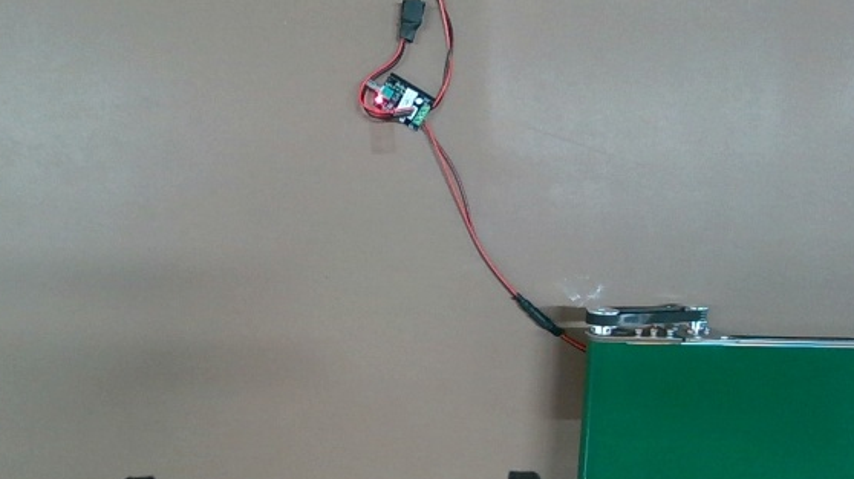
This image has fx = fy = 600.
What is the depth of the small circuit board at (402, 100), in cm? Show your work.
Physical size ≈ 4.8 cm
Endpoints: (381, 87), (425, 115)
Apparent size = √((425 - 381)² + (115 - 87)²) = 52 px
Depth = focal length · physical size / apparent size = 600 · 4.8 / 52 = 55.4 cm
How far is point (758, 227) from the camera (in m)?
0.577
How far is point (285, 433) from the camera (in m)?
0.606
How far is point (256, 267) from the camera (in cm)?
58.4
